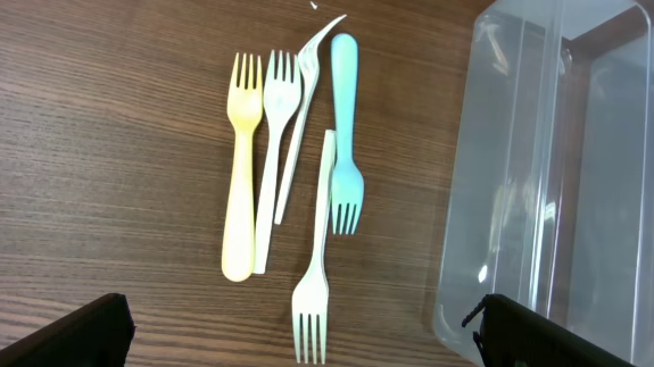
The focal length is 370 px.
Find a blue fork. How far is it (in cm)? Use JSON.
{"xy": [348, 184], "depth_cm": 27.4}
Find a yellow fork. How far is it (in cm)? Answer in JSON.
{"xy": [245, 90], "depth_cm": 27.0}
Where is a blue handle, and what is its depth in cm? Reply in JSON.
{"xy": [344, 42], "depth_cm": 29.2}
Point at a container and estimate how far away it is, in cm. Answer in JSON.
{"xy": [559, 227], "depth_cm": 33.3}
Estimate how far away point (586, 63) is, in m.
0.36
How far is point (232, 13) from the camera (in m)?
0.28
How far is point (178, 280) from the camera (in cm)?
24.6
